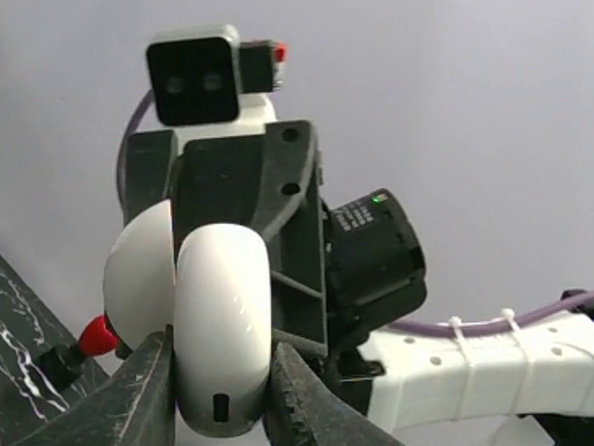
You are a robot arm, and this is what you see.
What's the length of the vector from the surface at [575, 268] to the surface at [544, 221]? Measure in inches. Roughly 2.8 in.
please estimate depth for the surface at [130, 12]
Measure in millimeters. Looks like 664 mm.
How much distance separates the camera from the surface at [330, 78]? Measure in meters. About 0.699 m.
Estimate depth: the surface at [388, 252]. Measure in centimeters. Somewhere near 34.5 cm.
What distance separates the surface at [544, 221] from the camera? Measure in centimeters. It's roughly 76.1 cm from the lens.
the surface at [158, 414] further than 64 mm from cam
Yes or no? yes
